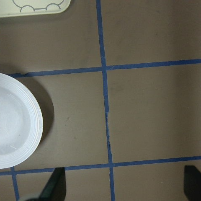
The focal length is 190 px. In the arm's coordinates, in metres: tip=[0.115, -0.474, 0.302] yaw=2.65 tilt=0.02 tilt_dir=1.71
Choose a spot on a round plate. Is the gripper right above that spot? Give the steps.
Round plate: pixel (3, 120)
Going straight down, the gripper lands at: (113, 111)
Offset right in the image ≈ -0.259 m
Offset up in the image ≈ -0.015 m
Image right, in the arm's axes = (cos(yaw), sin(yaw)) = (cos(2.65), sin(2.65)) = (-0.882, 0.472)
Image up, in the arm's axes = (-sin(yaw), cos(yaw)) = (-0.472, -0.882)
Move = offset right · image right + offset up · image up = -0.259 · (-0.882, 0.472) + (-0.015) · (-0.472, -0.882) = (0.236, -0.109) m
Goal = tip + move = (0.115, -0.474) + (0.236, -0.109) = (0.351, -0.583) m
Distance to move = √(0.236² + (-0.109)²) = 0.260 m
Lined up (within 0.02 m)? 0.260 ≥ 0.02, so no
